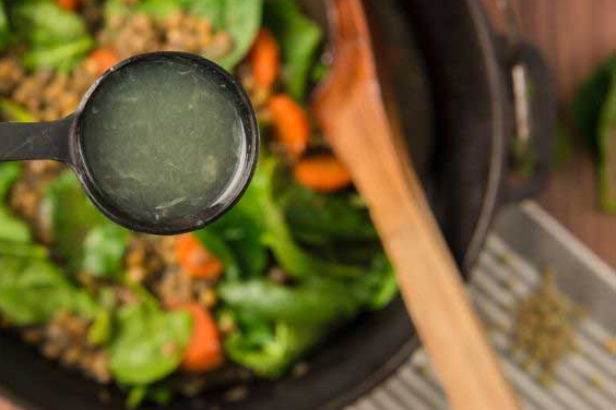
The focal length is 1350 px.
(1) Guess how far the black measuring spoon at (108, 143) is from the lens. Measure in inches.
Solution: ~14.0 in
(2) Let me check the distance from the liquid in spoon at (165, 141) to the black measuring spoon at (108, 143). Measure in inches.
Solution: ~0.6 in
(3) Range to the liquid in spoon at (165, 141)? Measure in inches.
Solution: ~14.0 in
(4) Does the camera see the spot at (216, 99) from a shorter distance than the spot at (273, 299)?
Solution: yes
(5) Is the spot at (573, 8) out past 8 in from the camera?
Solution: yes
